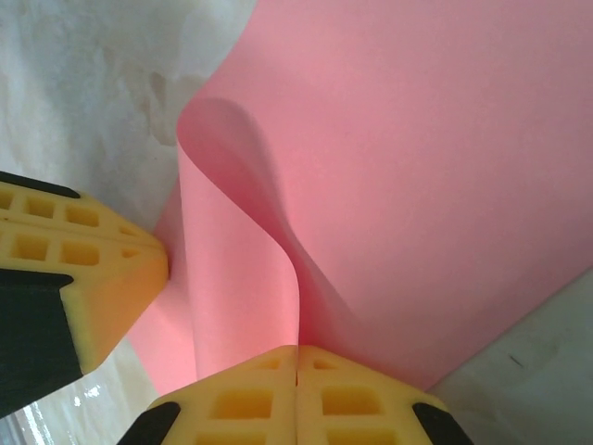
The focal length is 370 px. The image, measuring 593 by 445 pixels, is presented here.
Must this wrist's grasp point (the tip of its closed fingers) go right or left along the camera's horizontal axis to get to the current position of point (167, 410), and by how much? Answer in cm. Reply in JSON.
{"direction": "left", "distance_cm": 2.3}

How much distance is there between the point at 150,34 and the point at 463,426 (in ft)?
0.467

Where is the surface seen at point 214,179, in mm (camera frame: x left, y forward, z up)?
(24, 107, 14)

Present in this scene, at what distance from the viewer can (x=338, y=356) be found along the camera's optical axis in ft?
0.272

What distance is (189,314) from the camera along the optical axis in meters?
0.123

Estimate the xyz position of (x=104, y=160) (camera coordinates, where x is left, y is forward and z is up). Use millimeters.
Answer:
(79, 148, 27)

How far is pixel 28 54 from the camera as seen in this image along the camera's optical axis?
0.185m

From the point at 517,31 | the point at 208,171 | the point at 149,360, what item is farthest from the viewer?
the point at 149,360

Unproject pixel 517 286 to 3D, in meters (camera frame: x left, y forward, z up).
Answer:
(-0.039, 0.064, -0.011)

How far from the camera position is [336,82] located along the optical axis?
8.1 cm

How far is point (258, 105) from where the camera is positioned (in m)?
0.095

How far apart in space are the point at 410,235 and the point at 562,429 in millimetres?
42

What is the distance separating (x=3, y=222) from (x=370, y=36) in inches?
4.03

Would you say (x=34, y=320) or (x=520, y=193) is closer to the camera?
(x=520, y=193)

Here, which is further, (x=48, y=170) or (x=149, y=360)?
(x=48, y=170)

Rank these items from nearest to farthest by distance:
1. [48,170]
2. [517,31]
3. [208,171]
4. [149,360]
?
[517,31], [208,171], [149,360], [48,170]

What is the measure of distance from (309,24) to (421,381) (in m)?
0.084

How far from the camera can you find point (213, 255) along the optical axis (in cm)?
10.5

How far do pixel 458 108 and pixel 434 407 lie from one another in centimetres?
5.4

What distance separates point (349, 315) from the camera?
0.279ft

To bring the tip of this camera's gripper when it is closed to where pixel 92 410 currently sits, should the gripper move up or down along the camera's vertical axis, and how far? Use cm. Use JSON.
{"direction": "down", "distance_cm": 5.6}

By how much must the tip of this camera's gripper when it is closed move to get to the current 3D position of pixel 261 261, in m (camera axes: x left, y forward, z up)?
(0.010, 0.005, 0.026)

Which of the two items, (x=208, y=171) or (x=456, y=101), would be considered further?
(x=208, y=171)

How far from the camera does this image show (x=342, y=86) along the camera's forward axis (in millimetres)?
81

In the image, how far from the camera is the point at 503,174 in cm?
6.4

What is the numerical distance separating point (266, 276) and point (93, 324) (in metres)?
0.047

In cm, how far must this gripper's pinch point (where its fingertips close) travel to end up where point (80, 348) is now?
5.7
